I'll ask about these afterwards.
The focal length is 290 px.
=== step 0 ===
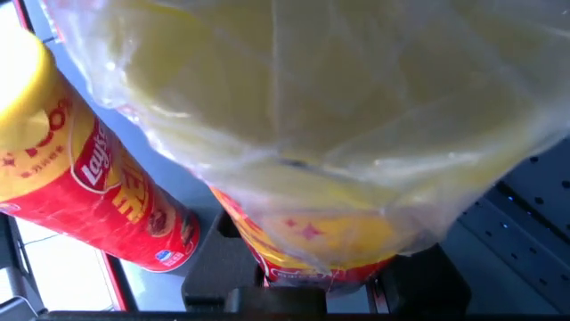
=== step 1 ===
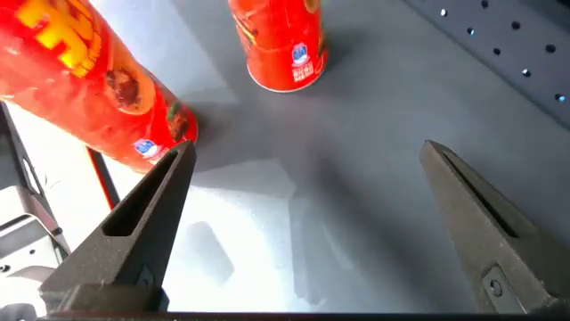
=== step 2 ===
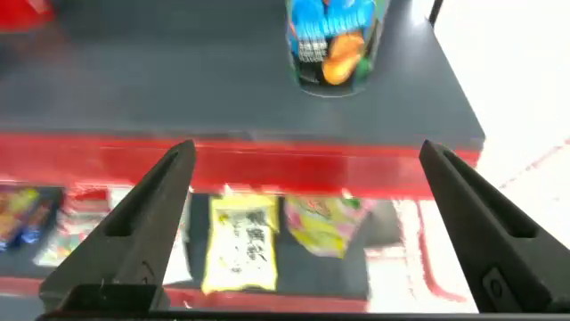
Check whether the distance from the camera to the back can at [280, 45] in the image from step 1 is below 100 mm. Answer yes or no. No.
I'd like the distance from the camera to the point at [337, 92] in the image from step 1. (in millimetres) 236 mm.
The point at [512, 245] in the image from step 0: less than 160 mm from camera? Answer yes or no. No.
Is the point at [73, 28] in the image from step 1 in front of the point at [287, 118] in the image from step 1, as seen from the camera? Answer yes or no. Yes.
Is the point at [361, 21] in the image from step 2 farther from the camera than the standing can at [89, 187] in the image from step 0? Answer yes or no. Yes.
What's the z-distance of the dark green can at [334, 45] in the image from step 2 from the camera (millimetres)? 192 mm.
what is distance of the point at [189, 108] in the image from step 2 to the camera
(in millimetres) 229 mm.
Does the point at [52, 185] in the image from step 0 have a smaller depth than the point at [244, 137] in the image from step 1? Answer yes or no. Yes.
